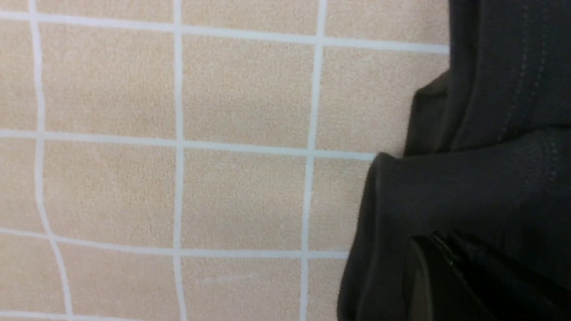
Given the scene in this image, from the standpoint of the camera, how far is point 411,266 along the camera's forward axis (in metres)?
0.105

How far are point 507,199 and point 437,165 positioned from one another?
24 millimetres

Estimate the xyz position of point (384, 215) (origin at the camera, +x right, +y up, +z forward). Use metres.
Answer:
(0.034, -0.017, 0.141)

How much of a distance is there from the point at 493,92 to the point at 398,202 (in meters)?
0.046

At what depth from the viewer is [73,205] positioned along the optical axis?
6.19 inches

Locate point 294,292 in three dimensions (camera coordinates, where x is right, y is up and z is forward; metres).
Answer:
(0.003, -0.053, 0.168)

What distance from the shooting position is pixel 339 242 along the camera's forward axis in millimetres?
161

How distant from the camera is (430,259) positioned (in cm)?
9.8

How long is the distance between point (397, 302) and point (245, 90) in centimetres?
9.6

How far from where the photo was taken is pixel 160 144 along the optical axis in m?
0.150

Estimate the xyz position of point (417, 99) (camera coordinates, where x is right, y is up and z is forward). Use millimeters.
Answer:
(46, 23, 143)

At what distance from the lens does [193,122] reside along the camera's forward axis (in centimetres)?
14.8

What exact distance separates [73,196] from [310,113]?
0.097 metres

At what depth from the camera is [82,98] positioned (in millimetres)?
146

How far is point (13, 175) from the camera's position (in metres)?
0.154

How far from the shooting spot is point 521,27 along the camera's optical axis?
12.4cm

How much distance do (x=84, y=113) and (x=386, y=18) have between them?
113mm

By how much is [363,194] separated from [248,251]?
5.2 centimetres

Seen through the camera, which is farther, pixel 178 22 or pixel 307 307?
pixel 307 307
